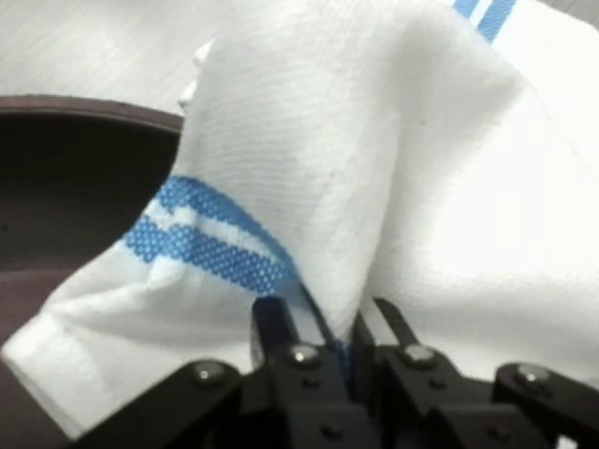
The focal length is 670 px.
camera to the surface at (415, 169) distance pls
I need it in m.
0.162 m
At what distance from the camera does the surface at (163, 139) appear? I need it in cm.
20.8 cm
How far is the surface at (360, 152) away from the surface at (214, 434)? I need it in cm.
7.0 cm
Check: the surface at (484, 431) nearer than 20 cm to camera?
yes
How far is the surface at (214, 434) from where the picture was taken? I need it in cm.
11.1 cm
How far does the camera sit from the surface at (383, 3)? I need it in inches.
5.8 in
